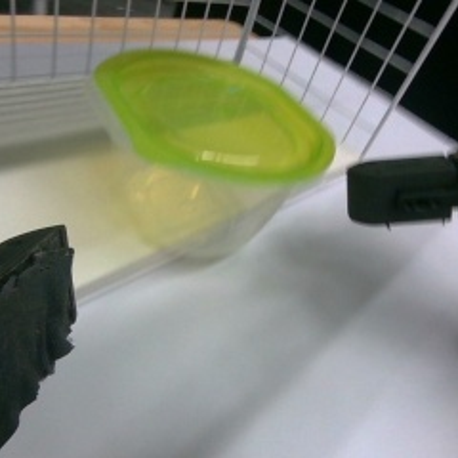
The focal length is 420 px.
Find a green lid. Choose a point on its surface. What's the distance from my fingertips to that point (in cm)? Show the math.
Where the fingertips would meet: at (272, 256), depth ~ 11.4 cm
Green lid: at (212, 121), depth ~ 19.0 cm
Ahead = object depth - fingertip depth = 19.0 - 11.4 = 7.6 cm
Right of the fingertips ~ -2.1 cm
Down from the fingertips ~ -5.7 cm
Distance = sqrt(ahead**2 + right**2 + down**2) = sqrt(7.6**2 + (-2.1)**2 + (-5.7)**2) = 9.7 cm
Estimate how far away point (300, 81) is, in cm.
45.0
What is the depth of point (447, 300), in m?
0.26
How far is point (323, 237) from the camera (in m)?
0.27
